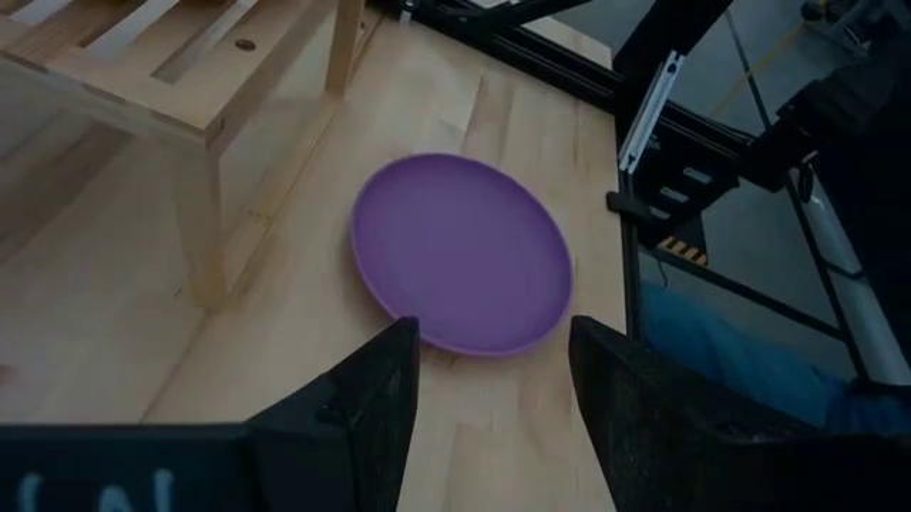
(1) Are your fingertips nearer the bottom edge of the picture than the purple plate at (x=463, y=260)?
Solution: yes
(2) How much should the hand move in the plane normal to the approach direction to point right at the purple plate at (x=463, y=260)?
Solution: 7 mm left, then 82 mm down
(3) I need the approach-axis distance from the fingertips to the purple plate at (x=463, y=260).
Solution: 282 mm
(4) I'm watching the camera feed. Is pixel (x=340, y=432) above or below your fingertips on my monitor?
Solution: below
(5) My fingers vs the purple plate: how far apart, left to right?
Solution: 7 mm left
